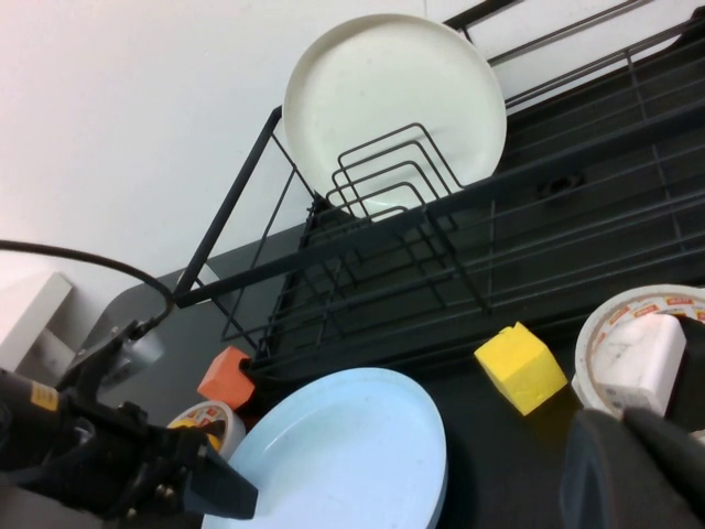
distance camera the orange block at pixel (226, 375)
579 mm
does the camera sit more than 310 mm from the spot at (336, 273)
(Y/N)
Y
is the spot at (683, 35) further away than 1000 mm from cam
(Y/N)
N
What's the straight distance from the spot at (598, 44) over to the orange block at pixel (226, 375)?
458 mm
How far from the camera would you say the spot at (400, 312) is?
558 mm
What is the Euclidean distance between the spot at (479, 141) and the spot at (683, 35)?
225 mm
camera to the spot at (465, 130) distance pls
575 mm
